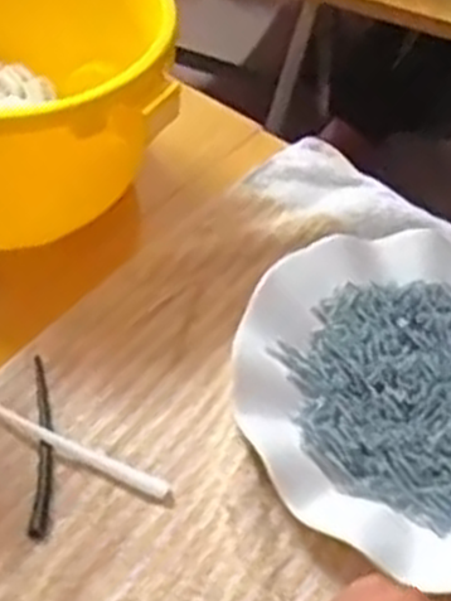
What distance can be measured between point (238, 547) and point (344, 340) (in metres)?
0.111

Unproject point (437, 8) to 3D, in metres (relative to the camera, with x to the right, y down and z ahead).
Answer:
(0.156, -0.214, 0.720)

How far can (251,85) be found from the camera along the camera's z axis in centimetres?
142.0

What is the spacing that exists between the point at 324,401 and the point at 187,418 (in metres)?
0.060

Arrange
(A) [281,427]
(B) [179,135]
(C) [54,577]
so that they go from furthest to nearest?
(B) [179,135], (A) [281,427], (C) [54,577]

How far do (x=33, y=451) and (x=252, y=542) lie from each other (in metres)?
0.096

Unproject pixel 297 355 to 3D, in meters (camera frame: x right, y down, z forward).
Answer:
(0.032, 0.024, 0.454)

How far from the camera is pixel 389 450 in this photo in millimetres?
430

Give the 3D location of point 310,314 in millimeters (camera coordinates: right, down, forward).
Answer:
(39, 6, 469)

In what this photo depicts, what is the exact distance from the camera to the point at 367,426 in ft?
1.424

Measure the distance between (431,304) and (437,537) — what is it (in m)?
0.120

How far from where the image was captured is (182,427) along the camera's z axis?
44.0 centimetres

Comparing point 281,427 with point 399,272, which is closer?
point 281,427

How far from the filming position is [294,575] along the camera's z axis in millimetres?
400

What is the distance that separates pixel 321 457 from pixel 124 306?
12.6 centimetres

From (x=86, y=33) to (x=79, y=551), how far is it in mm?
280

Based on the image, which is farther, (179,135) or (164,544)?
(179,135)

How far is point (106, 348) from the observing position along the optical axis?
0.468 metres

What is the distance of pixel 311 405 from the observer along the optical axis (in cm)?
43.8

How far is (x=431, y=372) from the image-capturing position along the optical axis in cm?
45.9

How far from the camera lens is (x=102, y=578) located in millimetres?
389

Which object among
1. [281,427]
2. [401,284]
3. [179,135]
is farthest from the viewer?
[179,135]
